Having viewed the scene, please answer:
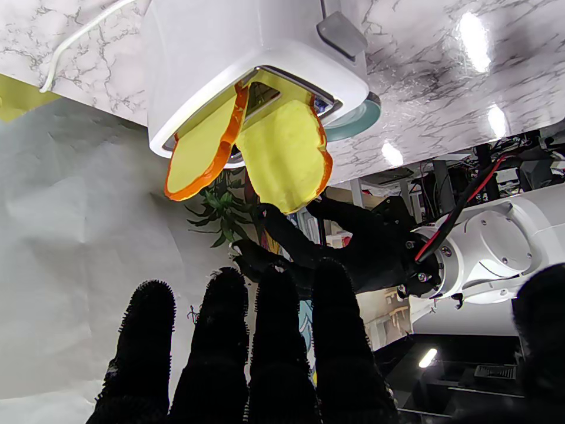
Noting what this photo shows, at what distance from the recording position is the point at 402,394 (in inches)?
193.93

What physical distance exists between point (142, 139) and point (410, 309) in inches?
165.55

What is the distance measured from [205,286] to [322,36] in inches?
32.36

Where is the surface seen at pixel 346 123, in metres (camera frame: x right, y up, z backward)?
(0.134, 0.187, -0.688)

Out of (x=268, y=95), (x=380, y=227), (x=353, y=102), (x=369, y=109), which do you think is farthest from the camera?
(x=369, y=109)

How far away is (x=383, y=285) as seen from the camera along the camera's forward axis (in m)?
0.323

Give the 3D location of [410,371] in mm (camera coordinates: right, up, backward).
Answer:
(2066, -2584, -5224)

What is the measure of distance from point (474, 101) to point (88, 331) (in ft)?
3.113

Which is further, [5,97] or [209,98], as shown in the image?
[5,97]

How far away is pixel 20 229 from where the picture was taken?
0.677 meters

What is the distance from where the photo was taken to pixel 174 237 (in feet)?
3.080

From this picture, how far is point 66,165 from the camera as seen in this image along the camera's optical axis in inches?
30.72

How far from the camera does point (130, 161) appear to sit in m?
0.912

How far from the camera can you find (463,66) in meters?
0.550

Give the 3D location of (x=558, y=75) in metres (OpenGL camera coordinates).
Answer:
(0.516, 0.255, -0.613)

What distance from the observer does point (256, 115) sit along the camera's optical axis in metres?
0.301

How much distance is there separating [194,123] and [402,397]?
576.5 centimetres

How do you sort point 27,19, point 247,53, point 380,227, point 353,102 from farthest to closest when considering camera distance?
point 27,19 → point 380,227 → point 353,102 → point 247,53

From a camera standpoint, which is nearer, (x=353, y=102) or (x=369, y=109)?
(x=353, y=102)

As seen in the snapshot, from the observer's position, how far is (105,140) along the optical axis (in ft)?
2.856

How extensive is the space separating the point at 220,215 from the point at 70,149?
49.2cm

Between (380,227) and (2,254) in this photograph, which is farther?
(2,254)

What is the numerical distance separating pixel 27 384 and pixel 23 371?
0.024 m
